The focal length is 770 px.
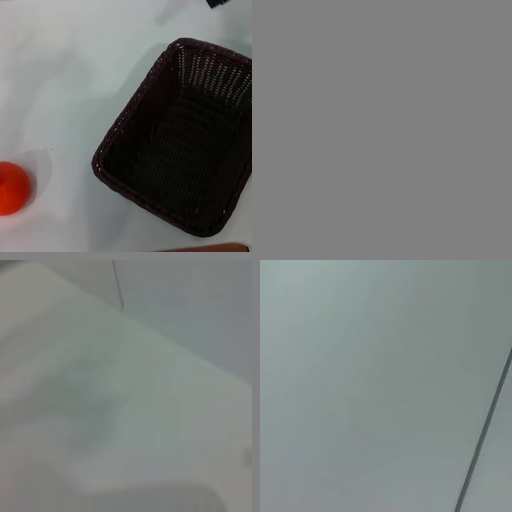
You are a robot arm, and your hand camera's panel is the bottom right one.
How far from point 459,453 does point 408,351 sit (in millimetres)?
108

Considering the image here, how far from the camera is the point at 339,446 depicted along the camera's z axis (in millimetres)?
653

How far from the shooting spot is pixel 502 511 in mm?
692

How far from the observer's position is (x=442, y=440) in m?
0.704

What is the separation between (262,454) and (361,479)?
0.088 meters

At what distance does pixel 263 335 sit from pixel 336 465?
13.4 centimetres

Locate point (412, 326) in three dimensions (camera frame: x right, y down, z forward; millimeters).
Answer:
(26, -58, 756)

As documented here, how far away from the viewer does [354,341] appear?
71.5cm

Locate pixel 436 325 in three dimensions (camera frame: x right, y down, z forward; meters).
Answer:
(0.050, -0.061, 0.771)

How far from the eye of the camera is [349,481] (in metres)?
0.642

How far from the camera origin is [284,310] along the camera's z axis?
2.292 feet

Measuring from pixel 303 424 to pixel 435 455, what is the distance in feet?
0.408

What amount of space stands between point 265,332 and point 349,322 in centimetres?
8.7

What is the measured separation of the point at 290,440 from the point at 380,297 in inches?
7.68

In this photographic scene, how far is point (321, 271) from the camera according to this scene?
0.741 meters

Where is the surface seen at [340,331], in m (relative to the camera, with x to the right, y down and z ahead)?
(-0.042, -0.051, 0.715)

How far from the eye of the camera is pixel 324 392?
67.3 centimetres

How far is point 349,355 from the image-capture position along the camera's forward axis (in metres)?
0.706
